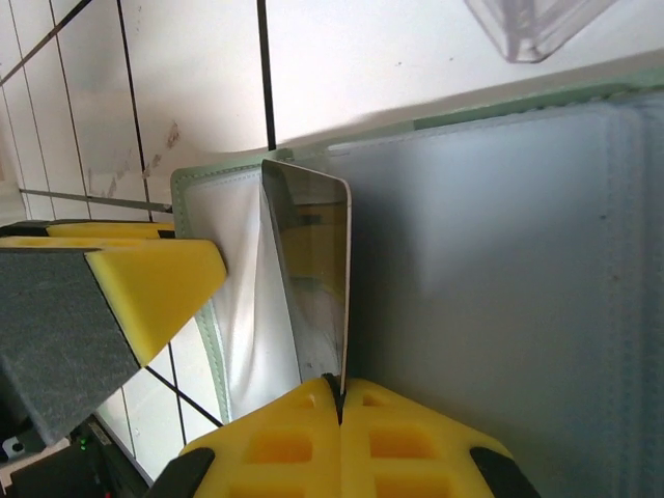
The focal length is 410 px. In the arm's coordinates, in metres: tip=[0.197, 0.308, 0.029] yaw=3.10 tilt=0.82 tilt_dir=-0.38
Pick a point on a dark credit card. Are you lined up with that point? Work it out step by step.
Dark credit card: at (316, 258)
Spot straight below the gripper: (385, 377)
Gap right in the image ≈ -0.014 m
Gap up in the image ≈ 0.030 m
Image right, in the arm's axes = (cos(yaw), sin(yaw)) = (cos(3.10), sin(3.10)) = (-0.999, 0.042)
Image up, in the arm's axes = (-sin(yaw), cos(yaw)) = (-0.042, -0.999)
Move = gap right × image right + gap up × image up = -0.014 × (-0.999, 0.042) + 0.030 × (-0.042, -0.999) = (0.013, -0.031) m
New position = tip + move = (0.197, 0.308) + (0.013, -0.031) = (0.210, 0.277) m
Length of the move = √(0.013² + (-0.031)²) = 0.034 m
Lined up (within 0.02 m)? 0.034 ≥ 0.02, so no
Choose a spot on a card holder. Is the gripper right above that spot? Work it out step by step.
Card holder: at (498, 258)
Spot straight below the gripper: (385, 377)
Gap right in the image ≈ 0.027 m
Gap up in the image ≈ 0.035 m
Image right, in the arm's axes = (cos(yaw), sin(yaw)) = (cos(3.10), sin(3.10)) = (-0.999, 0.042)
Image up, in the arm's axes = (-sin(yaw), cos(yaw)) = (-0.042, -0.999)
Move = gap right × image right + gap up × image up = 0.027 × (-0.999, 0.042) + 0.035 × (-0.042, -0.999) = (-0.028, -0.034) m
New position = tip + move = (0.197, 0.308) + (-0.028, -0.034) = (0.169, 0.274) m
Length of the move = √((-0.028)² + (-0.034)²) = 0.044 m
Lined up (within 0.02 m)? 0.044 ≥ 0.02, so no
